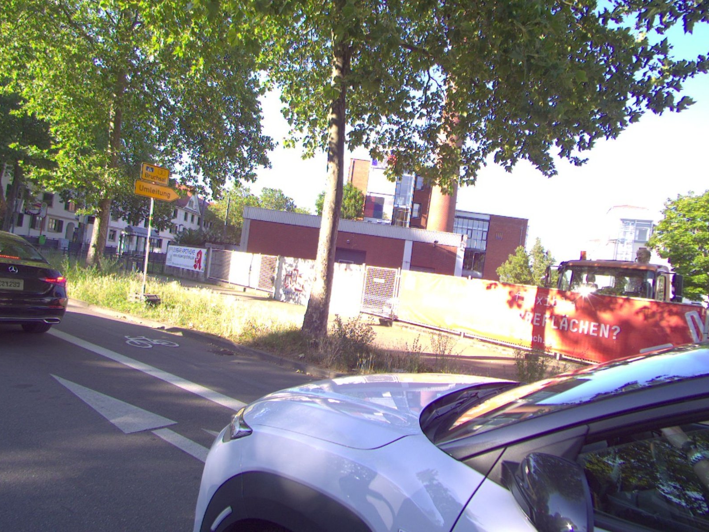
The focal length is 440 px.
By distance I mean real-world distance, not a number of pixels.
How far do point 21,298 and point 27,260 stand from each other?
0.59m

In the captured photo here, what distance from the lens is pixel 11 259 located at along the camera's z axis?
590cm

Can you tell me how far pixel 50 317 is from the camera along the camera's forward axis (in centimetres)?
594

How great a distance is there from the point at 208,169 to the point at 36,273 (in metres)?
13.5

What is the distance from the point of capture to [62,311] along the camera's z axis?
6.06m

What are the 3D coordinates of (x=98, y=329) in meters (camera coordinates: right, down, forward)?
(-4.68, 1.11, 7.89)

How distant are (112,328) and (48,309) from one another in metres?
2.23

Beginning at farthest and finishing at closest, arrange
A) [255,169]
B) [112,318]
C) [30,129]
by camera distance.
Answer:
[30,129] > [255,169] > [112,318]

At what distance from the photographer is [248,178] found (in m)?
18.3

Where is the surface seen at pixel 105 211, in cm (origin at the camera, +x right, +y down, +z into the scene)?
(-908, -189, 1579)

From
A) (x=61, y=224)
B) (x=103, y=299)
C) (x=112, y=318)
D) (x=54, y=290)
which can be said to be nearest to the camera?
(x=54, y=290)

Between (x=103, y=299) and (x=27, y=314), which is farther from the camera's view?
(x=103, y=299)

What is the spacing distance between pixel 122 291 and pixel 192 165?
1070cm

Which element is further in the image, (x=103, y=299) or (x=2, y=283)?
(x=103, y=299)

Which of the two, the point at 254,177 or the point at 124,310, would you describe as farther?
the point at 254,177

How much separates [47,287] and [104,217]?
11225mm

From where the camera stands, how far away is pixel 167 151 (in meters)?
18.5

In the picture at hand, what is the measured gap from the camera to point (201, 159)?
20526 millimetres

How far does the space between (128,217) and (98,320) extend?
2227 inches

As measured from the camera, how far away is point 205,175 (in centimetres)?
2096

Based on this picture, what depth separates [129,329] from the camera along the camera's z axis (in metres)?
8.29

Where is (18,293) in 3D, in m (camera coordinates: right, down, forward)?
(-4.42, 0.35, 5.67)

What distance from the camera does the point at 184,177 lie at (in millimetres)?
19732
